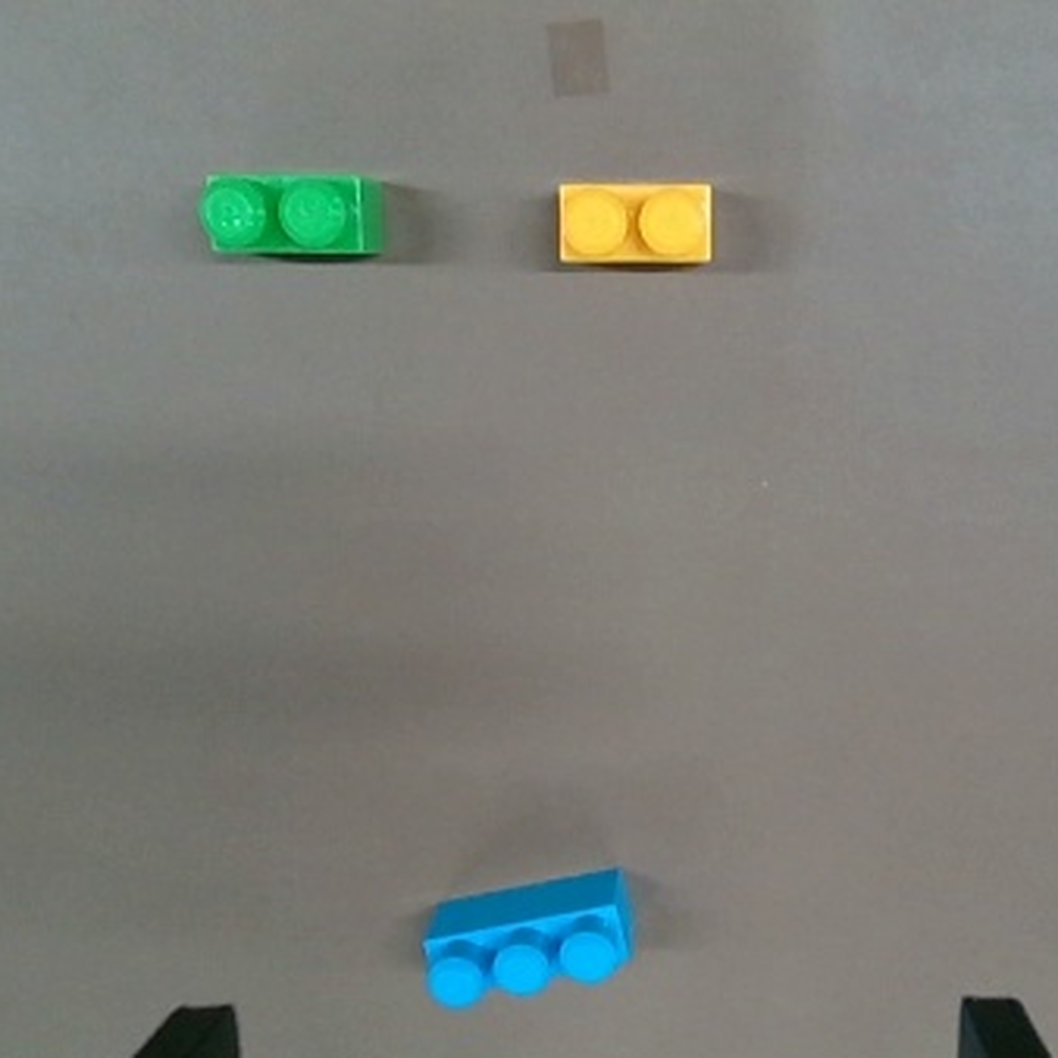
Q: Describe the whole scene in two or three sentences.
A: Three toy building bricks lie spread out on a plain grey surface. A green one and a yellow one are near the top, and a blue one is near the bottom. Two dark gripper tips show at the lower corners.
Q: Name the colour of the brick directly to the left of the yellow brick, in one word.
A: Green
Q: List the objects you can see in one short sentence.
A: A green brick, a yellow brick, a blue brick and two dark gripper tips are in view.
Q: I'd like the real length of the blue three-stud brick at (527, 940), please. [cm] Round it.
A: 10 centimeters
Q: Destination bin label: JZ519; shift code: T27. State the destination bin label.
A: JZ519
